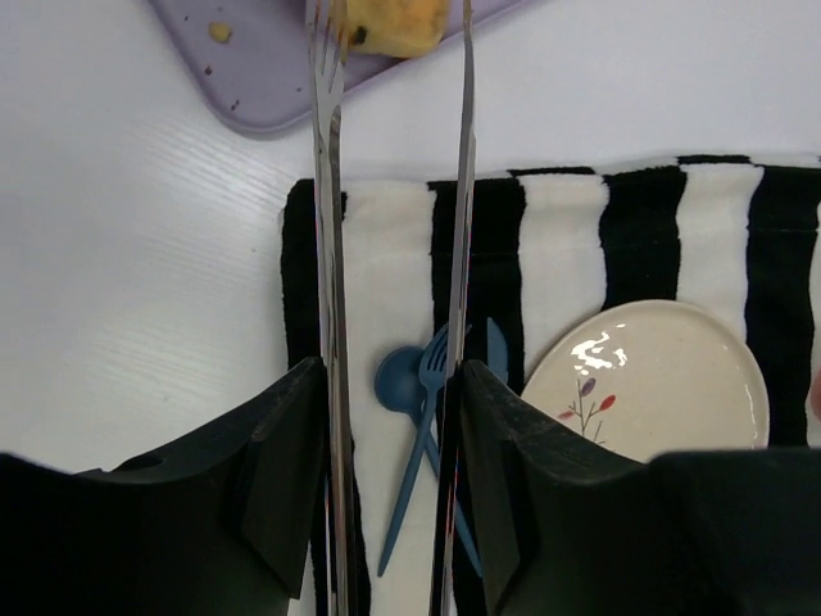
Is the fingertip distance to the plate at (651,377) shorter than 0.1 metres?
No.
